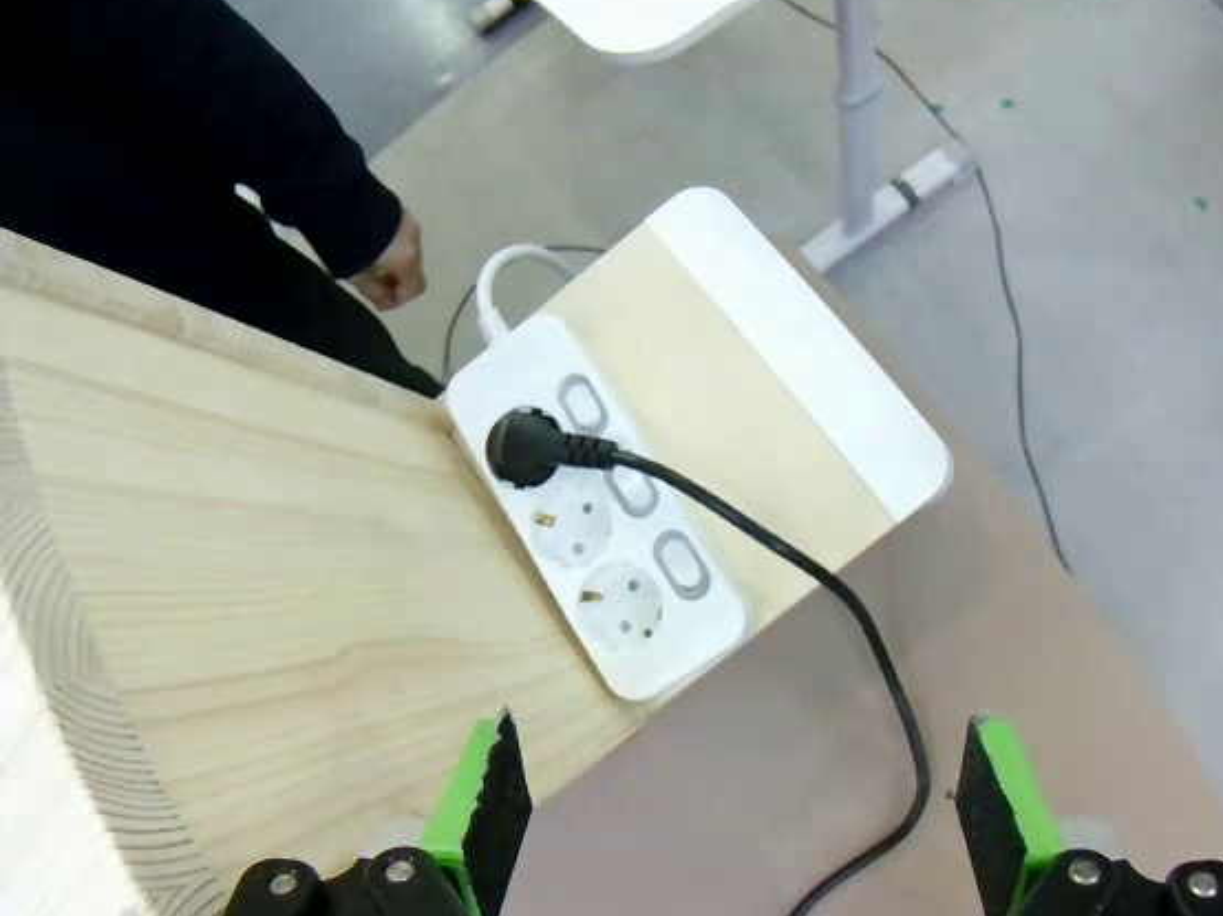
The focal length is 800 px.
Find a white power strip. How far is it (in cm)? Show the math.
Position in the image: (645, 597)
Opposite edges: (528, 549), (644, 477)
Apparent size = √((644 - 528)² + (549 - 477)²) = 137 px
Real size ≈ 6.3 cm
Depth = focal length × real size / apparent size = 800 × 6.3 / 137 = 36.8 cm
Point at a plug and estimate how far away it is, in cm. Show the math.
Position in the image: (526, 446)
Opposite edges: (534, 486), (559, 428)
Apparent size = √((559 - 534)² + (486 - 428)²) = 63 px
Real size ≈ 2.8 cm
Depth = focal length × real size / apparent size = 800 × 2.8 / 63 = 35.6 cm
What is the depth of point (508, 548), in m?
0.368
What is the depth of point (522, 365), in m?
0.362
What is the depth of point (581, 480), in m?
0.352
